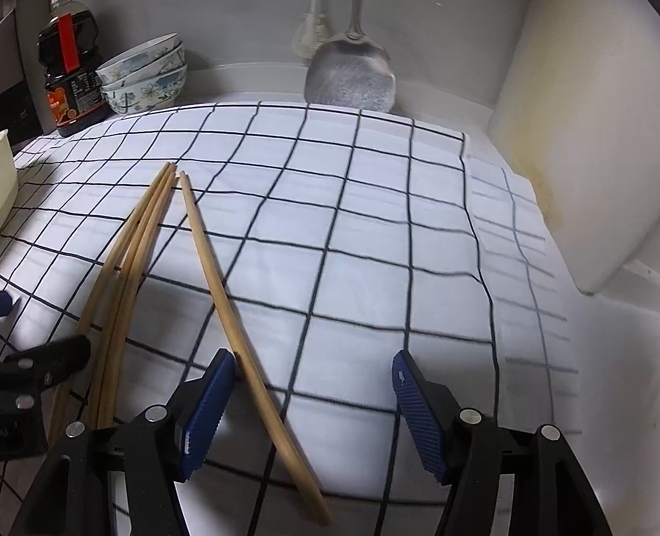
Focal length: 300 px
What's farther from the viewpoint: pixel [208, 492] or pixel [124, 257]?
Pixel [124, 257].

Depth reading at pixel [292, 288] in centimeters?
About 14.6cm.

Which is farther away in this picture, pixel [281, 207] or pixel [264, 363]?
Pixel [281, 207].

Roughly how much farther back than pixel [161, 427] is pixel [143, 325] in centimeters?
About 6.3cm.

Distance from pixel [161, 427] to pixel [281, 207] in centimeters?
About 14.7cm.

